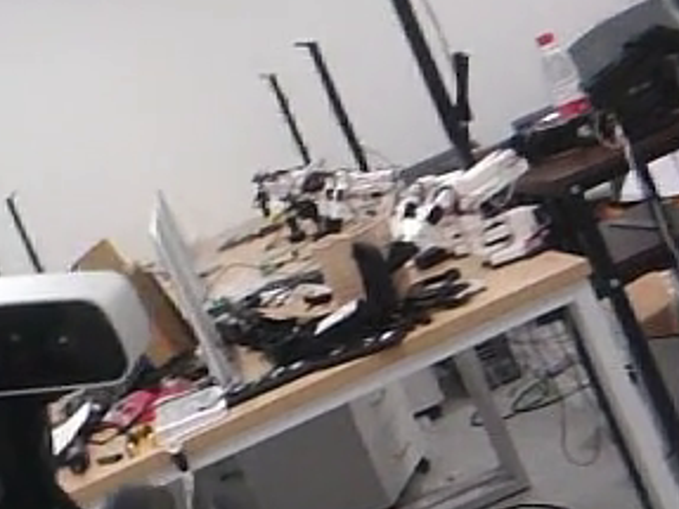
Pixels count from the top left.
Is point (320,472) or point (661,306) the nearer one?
point (661,306)
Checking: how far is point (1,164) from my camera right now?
approx. 5.06 m
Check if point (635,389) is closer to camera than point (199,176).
yes
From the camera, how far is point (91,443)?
approx. 2.05 m
